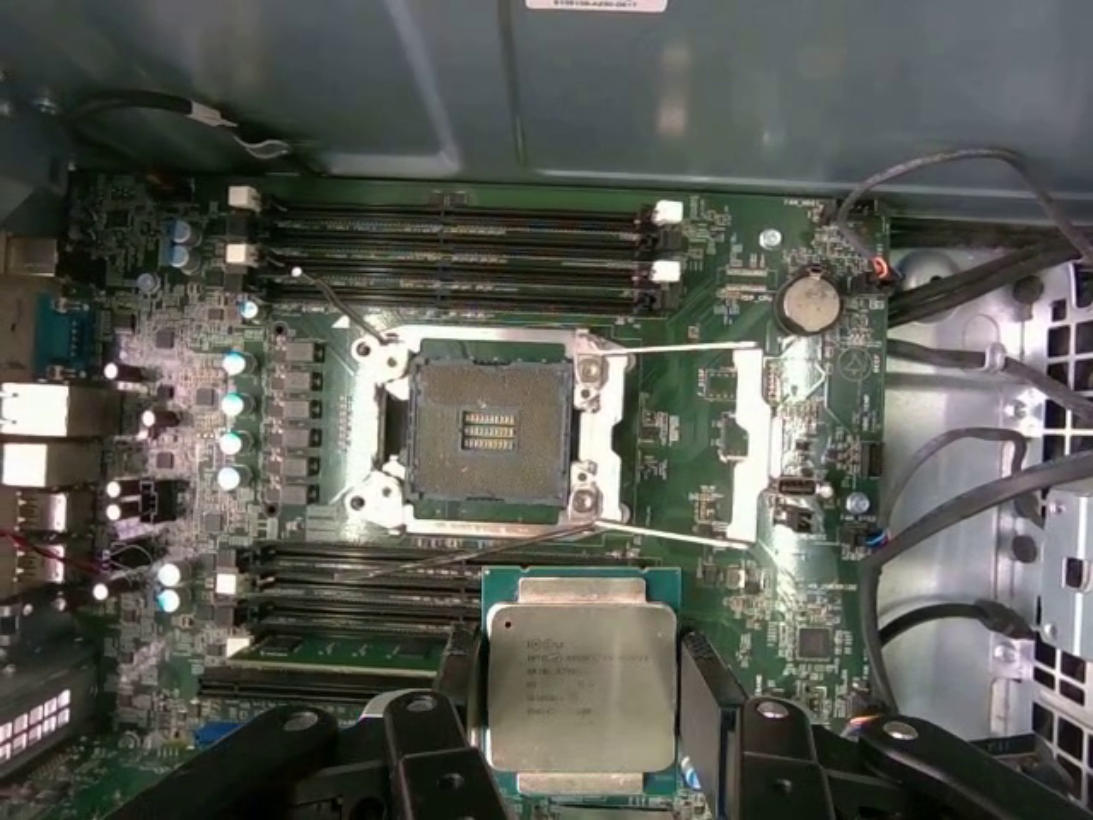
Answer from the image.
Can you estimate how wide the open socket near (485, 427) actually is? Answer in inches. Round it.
Maybe 4 inches.

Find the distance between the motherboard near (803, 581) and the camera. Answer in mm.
Depth: 246 millimeters.

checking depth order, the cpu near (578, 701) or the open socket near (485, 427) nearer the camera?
The cpu is closer.

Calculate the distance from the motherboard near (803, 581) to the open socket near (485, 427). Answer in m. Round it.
It's about 0.13 meters.

